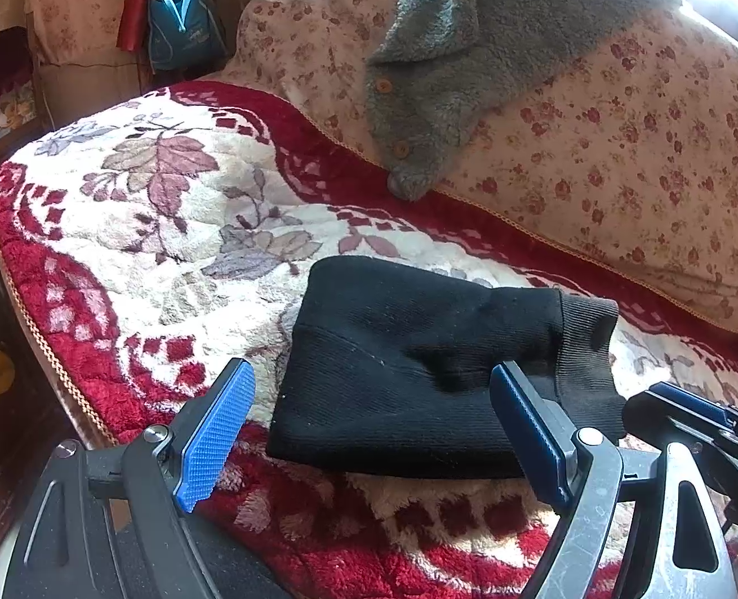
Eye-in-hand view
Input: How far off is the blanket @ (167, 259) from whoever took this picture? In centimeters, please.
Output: Roughly 33.4 centimeters.
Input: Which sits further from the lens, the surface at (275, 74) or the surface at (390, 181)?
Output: The surface at (275, 74).
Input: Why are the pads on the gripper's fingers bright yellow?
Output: The pads on the fingers are actually blue, not yellow.
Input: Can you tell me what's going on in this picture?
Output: A gripper with blue-padded fingers is held over a folded dark garment on a plush floral cover, with a fuzzy grey item draped over the patterned backrest behind it.
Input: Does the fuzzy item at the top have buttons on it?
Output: Yes, it does.
